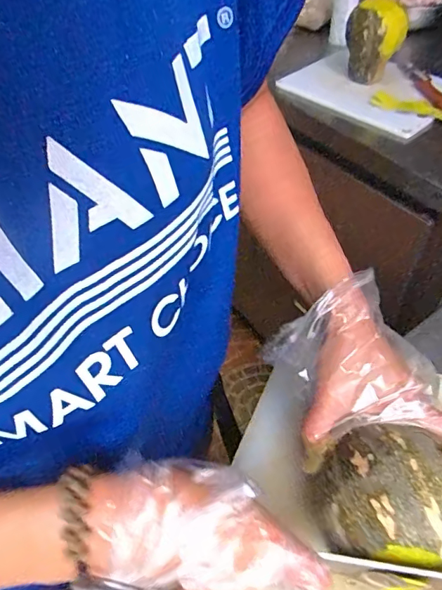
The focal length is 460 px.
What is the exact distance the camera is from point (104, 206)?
19.4cm

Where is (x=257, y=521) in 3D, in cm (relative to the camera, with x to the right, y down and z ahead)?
(1.9, 12.0, 23.1)

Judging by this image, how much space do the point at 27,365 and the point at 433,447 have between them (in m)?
0.244

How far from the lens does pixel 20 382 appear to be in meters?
0.188

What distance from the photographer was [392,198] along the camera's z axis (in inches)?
29.52

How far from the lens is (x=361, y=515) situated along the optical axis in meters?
0.261

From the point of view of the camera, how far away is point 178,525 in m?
0.216

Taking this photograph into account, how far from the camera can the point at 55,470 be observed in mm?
241

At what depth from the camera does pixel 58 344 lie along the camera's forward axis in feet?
0.649

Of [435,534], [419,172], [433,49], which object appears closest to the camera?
[435,534]

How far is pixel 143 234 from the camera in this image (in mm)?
209

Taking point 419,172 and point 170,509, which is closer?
point 170,509

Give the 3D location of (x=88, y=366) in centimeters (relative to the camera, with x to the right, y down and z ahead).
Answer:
(-6.3, 3.5, 21.4)

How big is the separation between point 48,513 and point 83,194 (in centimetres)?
14.5

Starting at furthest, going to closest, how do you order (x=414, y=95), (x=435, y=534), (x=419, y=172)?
(x=414, y=95)
(x=419, y=172)
(x=435, y=534)

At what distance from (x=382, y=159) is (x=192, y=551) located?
69.6 cm

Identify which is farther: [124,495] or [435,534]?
[435,534]

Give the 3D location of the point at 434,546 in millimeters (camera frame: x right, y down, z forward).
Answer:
(121, 142, 248)

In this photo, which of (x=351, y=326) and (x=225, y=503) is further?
(x=351, y=326)

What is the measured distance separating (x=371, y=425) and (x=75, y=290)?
0.217m

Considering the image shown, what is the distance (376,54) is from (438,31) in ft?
1.194

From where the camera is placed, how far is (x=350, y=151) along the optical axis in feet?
2.628

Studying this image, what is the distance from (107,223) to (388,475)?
21.3cm
